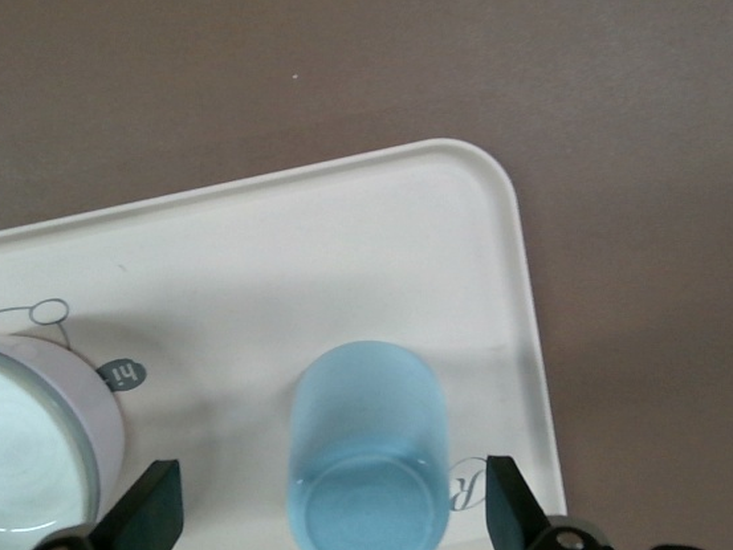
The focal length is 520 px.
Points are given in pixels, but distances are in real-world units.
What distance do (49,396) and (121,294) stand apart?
0.202 ft

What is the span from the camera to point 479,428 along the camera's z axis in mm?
255

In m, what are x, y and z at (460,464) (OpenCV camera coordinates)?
(0.047, 0.095, 0.258)

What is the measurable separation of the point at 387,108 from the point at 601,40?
0.102 m

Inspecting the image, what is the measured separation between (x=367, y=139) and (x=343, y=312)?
3.20 inches

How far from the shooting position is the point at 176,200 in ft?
0.780

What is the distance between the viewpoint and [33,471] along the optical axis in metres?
0.239

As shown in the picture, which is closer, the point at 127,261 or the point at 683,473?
the point at 127,261

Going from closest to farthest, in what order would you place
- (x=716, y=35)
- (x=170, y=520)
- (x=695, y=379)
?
(x=170, y=520) → (x=716, y=35) → (x=695, y=379)

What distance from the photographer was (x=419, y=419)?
19.1cm

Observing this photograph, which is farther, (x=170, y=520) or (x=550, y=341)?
(x=550, y=341)

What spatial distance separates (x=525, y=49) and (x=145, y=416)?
0.822 ft

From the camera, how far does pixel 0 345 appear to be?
0.700 feet

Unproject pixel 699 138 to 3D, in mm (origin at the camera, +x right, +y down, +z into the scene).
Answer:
(156, -64, 238)

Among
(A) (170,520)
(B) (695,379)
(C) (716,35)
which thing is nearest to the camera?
(A) (170,520)

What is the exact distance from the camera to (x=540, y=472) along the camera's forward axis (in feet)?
0.848

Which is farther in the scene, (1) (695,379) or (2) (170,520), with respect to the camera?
(1) (695,379)

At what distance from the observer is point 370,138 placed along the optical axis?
9.29 inches

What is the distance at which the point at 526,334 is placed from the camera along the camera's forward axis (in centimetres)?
24.8

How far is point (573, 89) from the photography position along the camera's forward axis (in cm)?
23.4

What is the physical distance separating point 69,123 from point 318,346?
0.505ft

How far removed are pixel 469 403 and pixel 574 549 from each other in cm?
15.3

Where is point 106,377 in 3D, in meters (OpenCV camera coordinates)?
(-0.126, 0.050, 0.249)
